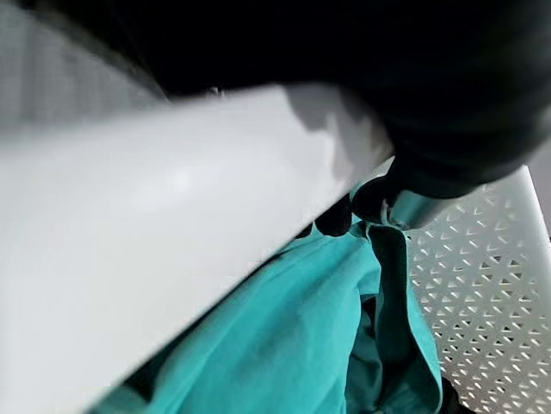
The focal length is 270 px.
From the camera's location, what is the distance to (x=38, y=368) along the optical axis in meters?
0.04

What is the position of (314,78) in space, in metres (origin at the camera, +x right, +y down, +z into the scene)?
(0.007, -0.032, 0.060)

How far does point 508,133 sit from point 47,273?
0.265ft

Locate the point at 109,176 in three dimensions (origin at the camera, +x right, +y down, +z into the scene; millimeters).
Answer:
(-26, -7, 41)

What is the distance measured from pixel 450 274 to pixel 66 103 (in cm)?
26.8

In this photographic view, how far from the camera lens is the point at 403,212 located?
90 millimetres

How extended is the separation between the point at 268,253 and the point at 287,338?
2.84 inches

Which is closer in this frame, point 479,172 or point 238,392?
point 479,172

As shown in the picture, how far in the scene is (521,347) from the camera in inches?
8.51

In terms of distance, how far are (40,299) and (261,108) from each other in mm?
48

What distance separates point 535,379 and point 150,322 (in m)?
0.31

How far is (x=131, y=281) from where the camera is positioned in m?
0.04

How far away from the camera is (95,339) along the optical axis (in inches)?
1.64

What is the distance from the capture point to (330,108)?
6.3cm

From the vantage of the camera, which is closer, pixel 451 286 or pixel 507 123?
pixel 507 123

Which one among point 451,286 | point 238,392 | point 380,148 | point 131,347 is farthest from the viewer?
point 451,286

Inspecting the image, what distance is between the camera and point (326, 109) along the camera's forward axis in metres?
0.06

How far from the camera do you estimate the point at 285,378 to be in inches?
4.38

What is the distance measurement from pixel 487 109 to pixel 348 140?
0.092 feet

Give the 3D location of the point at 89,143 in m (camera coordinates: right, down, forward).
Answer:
(-0.029, -0.012, 0.040)

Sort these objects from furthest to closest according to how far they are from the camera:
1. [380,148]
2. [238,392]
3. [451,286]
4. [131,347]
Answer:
[451,286], [238,392], [380,148], [131,347]

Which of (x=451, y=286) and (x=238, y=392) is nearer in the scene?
(x=238, y=392)

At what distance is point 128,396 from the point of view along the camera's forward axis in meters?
0.09
